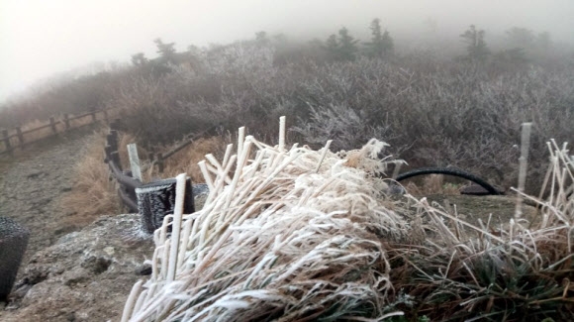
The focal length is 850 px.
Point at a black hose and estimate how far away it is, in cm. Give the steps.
Position in the image: (452, 173)
Endpoints: (399, 174), (503, 192)
Size in pixels = sqrt((503 - 399)**2 + (192 - 174)**2) = 106 px
True size ~ 60.0 cm
Depth = focal length * true size / size in pixels = 850 * 60.0 / 106 = 481.1 cm
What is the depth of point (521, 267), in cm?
366.6
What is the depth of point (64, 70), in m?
4.964
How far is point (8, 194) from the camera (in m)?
4.690
